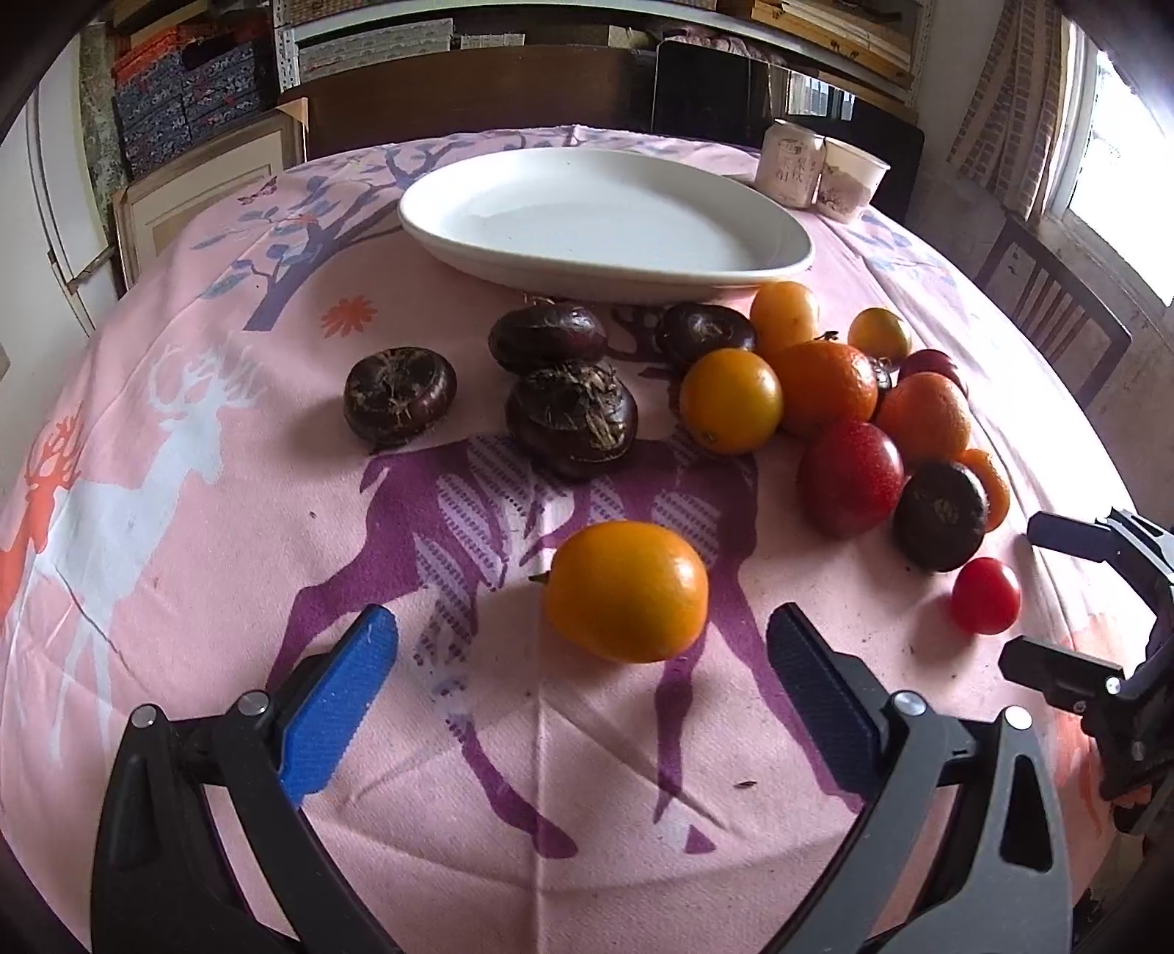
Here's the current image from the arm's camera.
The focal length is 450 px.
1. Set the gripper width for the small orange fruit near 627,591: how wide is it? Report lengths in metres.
0.039
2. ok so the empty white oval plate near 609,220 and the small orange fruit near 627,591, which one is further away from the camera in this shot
empty white oval plate
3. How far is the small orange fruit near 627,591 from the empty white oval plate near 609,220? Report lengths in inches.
10.5
